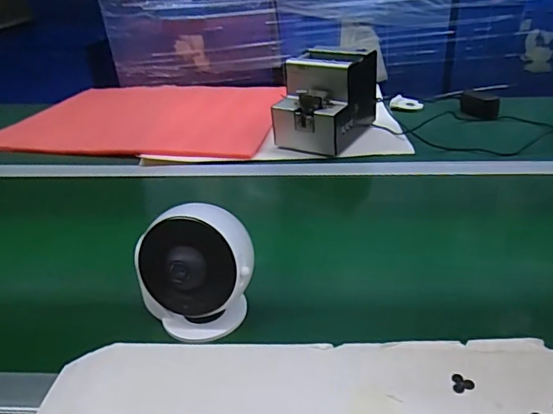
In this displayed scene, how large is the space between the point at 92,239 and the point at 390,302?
28.44 inches

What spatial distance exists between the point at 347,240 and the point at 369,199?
0.120 m

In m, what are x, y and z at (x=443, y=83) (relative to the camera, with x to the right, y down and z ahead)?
(0.422, -0.312, 1.185)

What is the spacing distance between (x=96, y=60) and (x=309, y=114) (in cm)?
145.2

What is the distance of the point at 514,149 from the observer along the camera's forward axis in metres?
0.862

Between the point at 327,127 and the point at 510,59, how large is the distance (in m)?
0.609

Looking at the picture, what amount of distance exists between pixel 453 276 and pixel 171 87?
0.883 m

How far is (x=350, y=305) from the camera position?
1.224 meters

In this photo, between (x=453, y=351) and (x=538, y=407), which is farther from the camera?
(x=453, y=351)

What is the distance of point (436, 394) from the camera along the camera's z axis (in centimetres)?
40.1

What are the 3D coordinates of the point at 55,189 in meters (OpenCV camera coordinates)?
(-0.438, -0.034, 0.989)

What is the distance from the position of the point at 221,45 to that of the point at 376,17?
0.377m

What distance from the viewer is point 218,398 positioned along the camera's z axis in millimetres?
407

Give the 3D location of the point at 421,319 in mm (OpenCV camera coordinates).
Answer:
(377, 293, 1224)

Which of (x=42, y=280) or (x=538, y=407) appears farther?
(x=42, y=280)

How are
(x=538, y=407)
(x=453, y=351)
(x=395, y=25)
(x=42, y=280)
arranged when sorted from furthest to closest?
(x=395, y=25) > (x=42, y=280) > (x=453, y=351) > (x=538, y=407)

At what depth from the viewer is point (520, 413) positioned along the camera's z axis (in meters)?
0.378

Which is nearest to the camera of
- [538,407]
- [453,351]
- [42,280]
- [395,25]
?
[538,407]

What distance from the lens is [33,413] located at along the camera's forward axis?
1.375 ft

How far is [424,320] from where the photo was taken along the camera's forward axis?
1228 millimetres

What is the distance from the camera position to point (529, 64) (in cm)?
112.3

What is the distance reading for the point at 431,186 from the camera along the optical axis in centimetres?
121.2

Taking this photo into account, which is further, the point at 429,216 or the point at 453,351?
the point at 429,216
